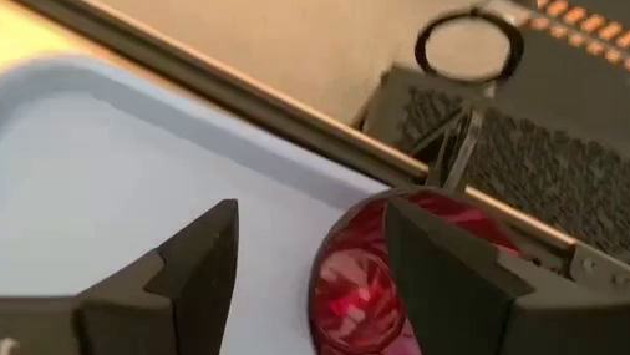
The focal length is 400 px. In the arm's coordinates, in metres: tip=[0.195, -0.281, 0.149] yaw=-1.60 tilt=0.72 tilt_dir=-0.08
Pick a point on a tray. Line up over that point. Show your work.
Tray: at (35, 203)
Where the gripper would land: (275, 259)
Error right in the image ≈ -0.152 m
Error up in the image ≈ 0.031 m
Image right, in the arm's axes = (cos(yaw), sin(yaw)) = (cos(-1.60), sin(-1.60)) = (-0.029, -1.000)
Image up, in the arm's axes = (-sin(yaw), cos(yaw)) = (1.000, -0.029)
Move = error right × image right + error up × image up = -0.152 × (-0.029, -1.000) + 0.031 × (1.000, -0.029) = (0.035, 0.151) m
Target = tip + move = (0.195, -0.281) + (0.035, 0.151) = (0.230, -0.130) m
Length of the move = √(0.035² + 0.151²) = 0.155 m
Lined up before moving (within 0.02 m)? 0.155 ≥ 0.02, so no
